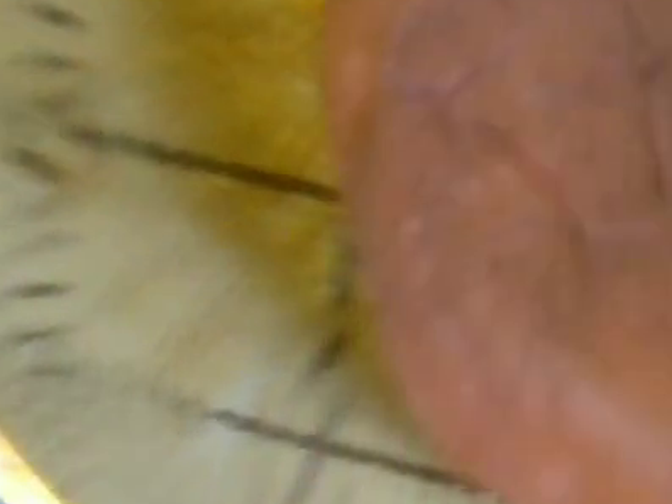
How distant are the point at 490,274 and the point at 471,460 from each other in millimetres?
31

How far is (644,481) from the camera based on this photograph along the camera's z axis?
163mm

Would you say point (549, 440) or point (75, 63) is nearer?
point (549, 440)

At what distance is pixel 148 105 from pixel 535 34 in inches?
3.36

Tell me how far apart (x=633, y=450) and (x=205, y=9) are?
0.307 feet

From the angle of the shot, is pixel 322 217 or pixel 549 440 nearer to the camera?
pixel 549 440

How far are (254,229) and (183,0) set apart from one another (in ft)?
0.109

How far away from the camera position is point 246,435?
0.239 m

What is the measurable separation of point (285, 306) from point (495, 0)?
85 millimetres

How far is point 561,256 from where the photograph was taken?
15.1 cm

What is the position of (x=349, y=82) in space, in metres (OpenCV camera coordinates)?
(0.002, -0.018, 0.167)

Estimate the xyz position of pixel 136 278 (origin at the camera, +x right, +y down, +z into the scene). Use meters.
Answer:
(-0.028, 0.004, 0.229)

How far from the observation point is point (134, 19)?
0.719 ft

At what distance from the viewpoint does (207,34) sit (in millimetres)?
219

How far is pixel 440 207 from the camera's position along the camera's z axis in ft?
0.508

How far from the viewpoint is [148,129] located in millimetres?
222

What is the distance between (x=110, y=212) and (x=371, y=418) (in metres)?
0.048

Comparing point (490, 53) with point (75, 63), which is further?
point (75, 63)

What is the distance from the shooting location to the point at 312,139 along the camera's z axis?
221 millimetres

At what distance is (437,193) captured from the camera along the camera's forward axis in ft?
0.507

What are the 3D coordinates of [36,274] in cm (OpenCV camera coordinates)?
(-4.3, 0.3, 23.4)
